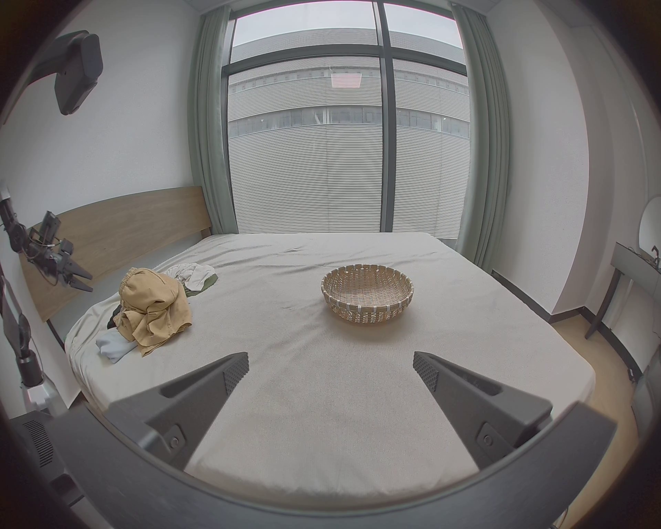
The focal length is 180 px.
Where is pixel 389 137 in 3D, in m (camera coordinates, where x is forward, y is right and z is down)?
(1.144, 0.453, -0.977)

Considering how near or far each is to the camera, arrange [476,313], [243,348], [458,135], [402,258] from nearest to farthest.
[243,348] → [476,313] → [402,258] → [458,135]

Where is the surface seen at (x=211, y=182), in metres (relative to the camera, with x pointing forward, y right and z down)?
(1.294, -1.030, -0.727)

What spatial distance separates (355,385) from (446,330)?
289 millimetres

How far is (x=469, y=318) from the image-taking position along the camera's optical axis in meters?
0.441

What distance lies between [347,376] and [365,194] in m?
1.424

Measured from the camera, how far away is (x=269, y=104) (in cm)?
117.1

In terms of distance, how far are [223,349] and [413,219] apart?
153.5cm

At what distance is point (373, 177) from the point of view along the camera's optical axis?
1.389 m

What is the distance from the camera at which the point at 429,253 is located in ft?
3.099

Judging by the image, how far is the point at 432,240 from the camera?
1.208m

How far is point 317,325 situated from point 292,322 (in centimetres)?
7.4

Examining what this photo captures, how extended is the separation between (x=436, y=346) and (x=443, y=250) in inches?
32.90

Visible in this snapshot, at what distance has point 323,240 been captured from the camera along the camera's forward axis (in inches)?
48.24

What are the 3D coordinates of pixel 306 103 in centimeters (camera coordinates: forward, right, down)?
(115.9, -19.0, -134.7)

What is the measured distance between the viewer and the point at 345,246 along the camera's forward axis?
42.93 inches

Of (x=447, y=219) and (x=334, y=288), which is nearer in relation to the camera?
(x=334, y=288)

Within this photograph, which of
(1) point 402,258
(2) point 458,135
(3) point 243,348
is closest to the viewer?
(3) point 243,348

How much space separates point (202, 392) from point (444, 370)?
0.106m

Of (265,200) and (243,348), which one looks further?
(265,200)

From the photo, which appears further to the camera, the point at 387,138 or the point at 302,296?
the point at 387,138

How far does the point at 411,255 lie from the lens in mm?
932

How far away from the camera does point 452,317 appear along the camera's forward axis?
0.455 metres
